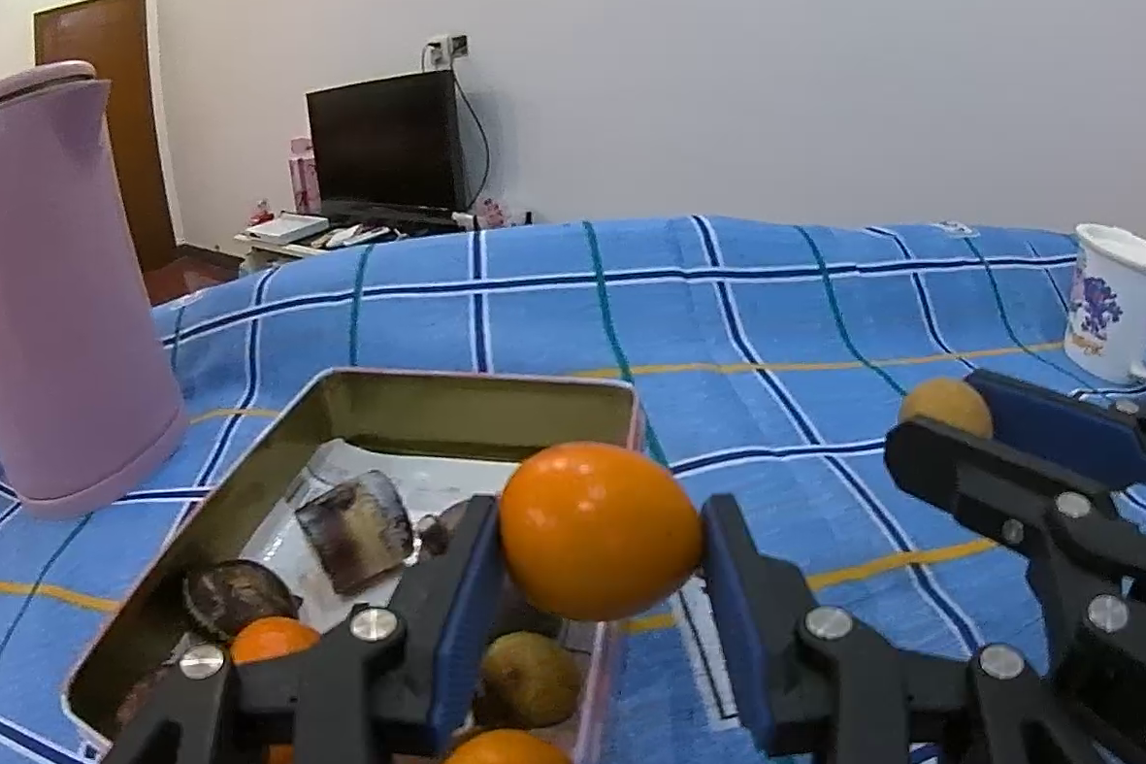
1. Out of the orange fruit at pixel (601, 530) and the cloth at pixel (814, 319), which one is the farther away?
The cloth
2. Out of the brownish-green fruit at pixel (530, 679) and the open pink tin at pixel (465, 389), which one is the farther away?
The open pink tin
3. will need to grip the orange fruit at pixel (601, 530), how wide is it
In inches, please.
1.4 inches
